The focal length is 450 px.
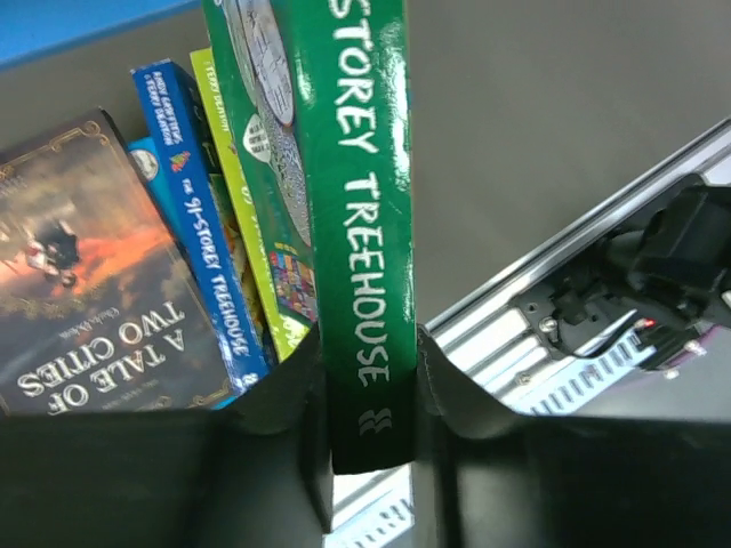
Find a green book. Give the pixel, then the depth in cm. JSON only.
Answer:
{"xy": [366, 230], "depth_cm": 9.2}

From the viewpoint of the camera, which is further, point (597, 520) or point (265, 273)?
point (265, 273)

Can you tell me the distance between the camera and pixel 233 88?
0.198 meters

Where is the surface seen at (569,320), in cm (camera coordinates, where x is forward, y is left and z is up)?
(38.5, -17.1, -3.9)

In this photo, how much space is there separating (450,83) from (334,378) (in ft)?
1.124

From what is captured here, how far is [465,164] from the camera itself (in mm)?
384

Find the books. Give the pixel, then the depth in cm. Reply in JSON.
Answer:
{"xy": [200, 230], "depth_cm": 24.8}

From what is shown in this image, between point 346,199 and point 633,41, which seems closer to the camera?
point 346,199

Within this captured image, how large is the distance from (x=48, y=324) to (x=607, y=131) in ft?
1.497

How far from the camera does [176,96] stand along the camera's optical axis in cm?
24.2

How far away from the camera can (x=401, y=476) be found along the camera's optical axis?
39.5 centimetres

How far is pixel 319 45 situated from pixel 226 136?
184 millimetres

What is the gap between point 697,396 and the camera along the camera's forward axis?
0.408 m

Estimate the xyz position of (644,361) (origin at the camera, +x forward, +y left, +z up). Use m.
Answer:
(0.401, -0.248, -0.079)

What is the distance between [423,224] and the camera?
1.264 ft

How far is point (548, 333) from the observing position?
38.8 centimetres

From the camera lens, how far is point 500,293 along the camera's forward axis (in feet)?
1.289

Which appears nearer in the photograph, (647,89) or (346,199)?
(346,199)

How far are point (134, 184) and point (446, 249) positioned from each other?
244mm
